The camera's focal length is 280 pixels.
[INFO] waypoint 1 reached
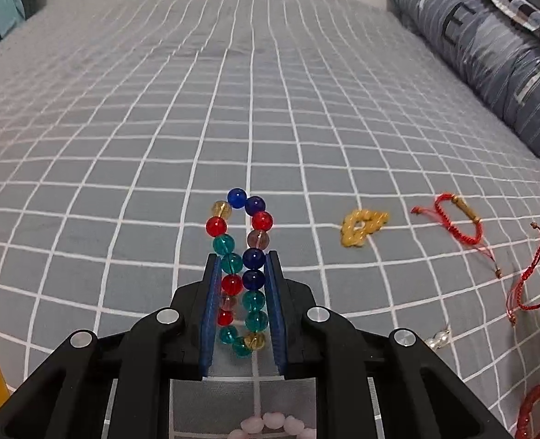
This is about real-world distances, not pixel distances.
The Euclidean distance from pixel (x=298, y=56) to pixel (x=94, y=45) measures 46.4 cm.
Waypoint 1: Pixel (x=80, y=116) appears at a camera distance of 28.4 cm.
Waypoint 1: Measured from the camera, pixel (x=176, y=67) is 40.3 cm away.
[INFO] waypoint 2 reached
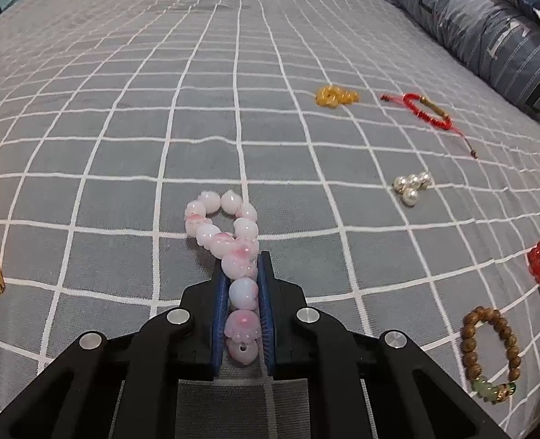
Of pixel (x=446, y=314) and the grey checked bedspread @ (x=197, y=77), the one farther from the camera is the grey checked bedspread @ (x=197, y=77).
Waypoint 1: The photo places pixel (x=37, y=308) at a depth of 14.0 cm.
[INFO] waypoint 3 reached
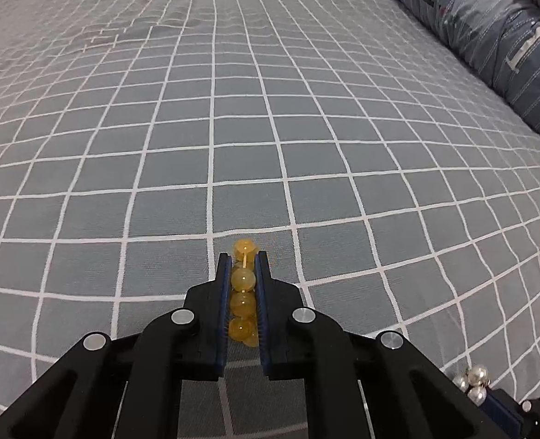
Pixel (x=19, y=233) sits 13.4 cm from the camera.
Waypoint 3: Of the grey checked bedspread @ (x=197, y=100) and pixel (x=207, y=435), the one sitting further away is the grey checked bedspread @ (x=197, y=100).
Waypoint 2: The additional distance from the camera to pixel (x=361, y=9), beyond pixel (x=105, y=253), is 55.1 cm.
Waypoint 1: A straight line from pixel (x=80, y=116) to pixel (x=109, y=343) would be 33.6 cm long.
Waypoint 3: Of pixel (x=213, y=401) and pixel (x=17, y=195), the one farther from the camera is pixel (x=17, y=195).
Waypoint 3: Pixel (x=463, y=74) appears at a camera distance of 44.4 cm.
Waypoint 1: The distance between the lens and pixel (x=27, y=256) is 15.9 cm.
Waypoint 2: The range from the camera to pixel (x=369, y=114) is 24.3 cm.
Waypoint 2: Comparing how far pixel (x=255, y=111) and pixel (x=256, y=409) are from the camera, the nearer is pixel (x=256, y=409).
